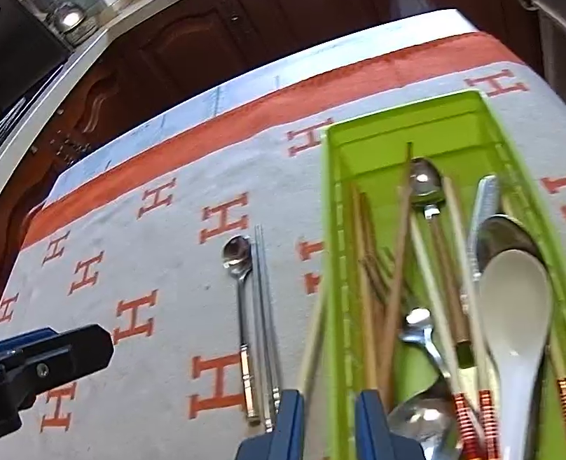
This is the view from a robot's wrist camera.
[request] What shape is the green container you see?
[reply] A long rectangle with an open top.
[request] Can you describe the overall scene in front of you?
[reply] A table covered with a pale cloth with a reddish-orange pattern and border holds a green container full of spoons, chopsticks and other utensils. A long-handled spoon and some chopsticks lie on the cloth beside it. Dark wooden cabinets and part of a counter are visible in the background.
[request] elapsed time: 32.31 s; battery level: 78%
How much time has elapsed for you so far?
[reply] The elapsed time is 32.31 s.
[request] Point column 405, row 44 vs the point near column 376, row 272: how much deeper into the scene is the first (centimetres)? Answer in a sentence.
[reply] Point column 405, row 44 sits 20.5 centimeters further back.
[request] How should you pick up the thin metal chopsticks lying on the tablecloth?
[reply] Grip both together, gently but firmly.
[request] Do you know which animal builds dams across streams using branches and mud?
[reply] The beaver.
